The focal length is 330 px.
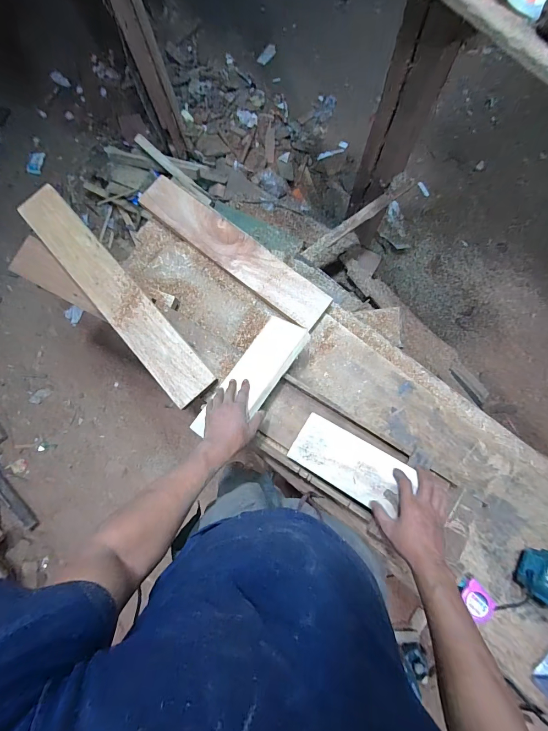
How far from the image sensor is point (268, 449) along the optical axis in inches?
28.65

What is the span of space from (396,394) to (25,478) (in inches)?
61.71

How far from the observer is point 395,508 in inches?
24.40

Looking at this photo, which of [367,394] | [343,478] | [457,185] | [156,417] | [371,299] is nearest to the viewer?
[343,478]

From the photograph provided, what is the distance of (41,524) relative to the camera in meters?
1.401

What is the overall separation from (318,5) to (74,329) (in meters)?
2.311

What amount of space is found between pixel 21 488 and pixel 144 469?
1.756 feet

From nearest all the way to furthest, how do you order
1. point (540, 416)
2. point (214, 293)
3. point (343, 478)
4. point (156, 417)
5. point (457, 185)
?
point (343, 478) → point (214, 293) → point (156, 417) → point (540, 416) → point (457, 185)

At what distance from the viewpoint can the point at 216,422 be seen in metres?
0.620

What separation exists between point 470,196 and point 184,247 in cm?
172.8

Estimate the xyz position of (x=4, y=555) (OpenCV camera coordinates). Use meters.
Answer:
(-1.062, 0.749, 1.312)

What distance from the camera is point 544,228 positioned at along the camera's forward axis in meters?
1.703

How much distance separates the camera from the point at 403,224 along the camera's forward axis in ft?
5.718

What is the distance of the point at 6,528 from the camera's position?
1378 millimetres

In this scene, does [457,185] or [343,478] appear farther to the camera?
[457,185]

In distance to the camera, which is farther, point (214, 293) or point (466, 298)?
point (466, 298)

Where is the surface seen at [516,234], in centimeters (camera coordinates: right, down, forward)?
(126.6, -68.4, 173.4)

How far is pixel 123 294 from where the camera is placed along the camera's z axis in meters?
0.807

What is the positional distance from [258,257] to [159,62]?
3.241 ft

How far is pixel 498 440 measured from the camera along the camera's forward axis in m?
0.767

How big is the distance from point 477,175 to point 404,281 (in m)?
0.756

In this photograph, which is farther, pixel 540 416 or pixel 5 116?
pixel 5 116

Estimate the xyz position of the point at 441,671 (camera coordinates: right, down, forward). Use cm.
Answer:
(21.4, 39.0, 42.4)
